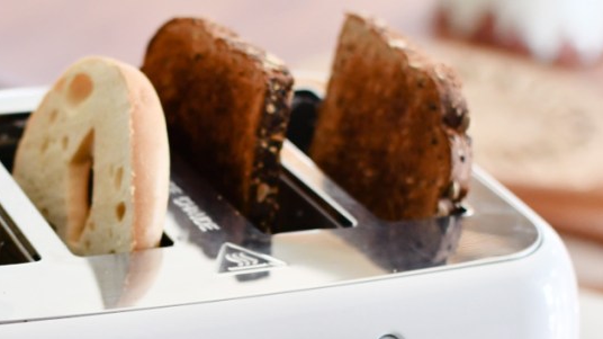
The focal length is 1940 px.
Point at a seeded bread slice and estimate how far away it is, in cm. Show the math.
Position in the image: (224, 108)
Opposite edges: (180, 18), (270, 224)
Span in the image = √((270 − 180)² + (224 − 18)²) = 225 px
True span ≈ 9.8 cm
Depth = focal length × true span ÷ span in the image = 1940 × 9.8 ÷ 225 = 84.5 cm
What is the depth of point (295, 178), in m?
0.865
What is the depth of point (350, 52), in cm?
87.3
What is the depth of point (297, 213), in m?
0.856
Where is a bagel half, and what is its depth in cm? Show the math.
Position in the image: (98, 158)
Opposite edges: (90, 56), (107, 252)
Span in the image = √((107 − 90)² + (252 − 56)²) = 197 px
True span ≈ 8.1 cm
Depth = focal length × true span ÷ span in the image = 1940 × 8.1 ÷ 197 = 79.8 cm
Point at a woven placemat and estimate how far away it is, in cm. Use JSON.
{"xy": [534, 122], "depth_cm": 172.0}
